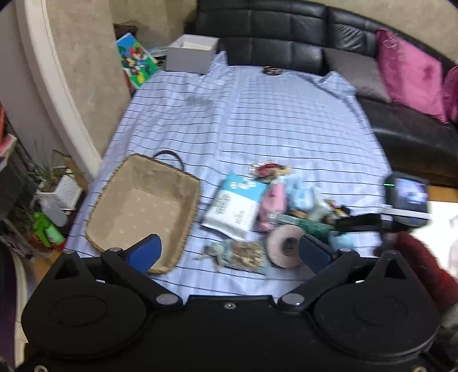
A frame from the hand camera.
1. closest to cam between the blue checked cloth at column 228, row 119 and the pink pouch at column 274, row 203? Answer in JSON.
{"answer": "pink pouch"}
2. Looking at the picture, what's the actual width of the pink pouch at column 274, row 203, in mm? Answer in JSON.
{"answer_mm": 55}
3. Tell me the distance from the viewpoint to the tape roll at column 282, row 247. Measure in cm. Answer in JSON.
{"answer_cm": 40.4}
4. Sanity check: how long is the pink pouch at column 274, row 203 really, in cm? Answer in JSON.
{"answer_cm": 11.3}
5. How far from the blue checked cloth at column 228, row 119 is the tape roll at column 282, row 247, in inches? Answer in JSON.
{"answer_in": 17.7}
